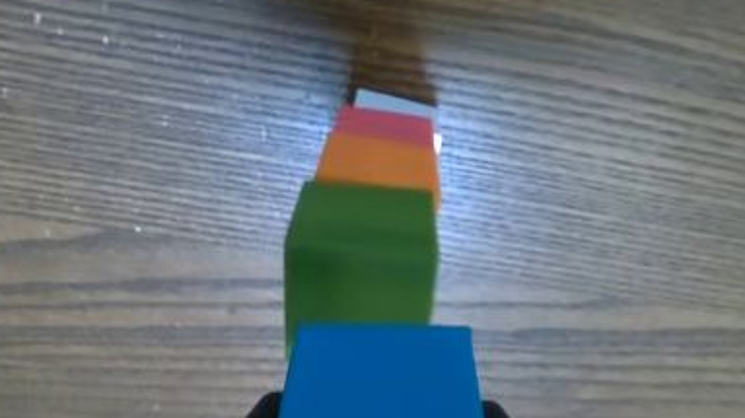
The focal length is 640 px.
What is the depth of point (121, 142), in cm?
20.7
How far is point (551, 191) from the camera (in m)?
0.211
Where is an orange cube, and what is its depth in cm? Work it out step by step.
Location: (364, 160)
Edges: (323, 152), (439, 178)
Size in pixels = √((439 - 323)² + (178 - 152)²) = 119 px
True size ≈ 2.6 cm
Distance from the camera = focal length × true size / size in pixels = 640 × 2.6 / 119 = 14.0 cm
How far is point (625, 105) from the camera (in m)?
0.197
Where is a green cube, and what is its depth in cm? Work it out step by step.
Location: (360, 242)
Edges: (284, 268), (436, 268)
Size in pixels = 436 - 284 = 152 px
True size ≈ 2.6 cm
Distance from the camera = focal length × true size / size in pixels = 640 × 2.6 / 152 = 10.9 cm
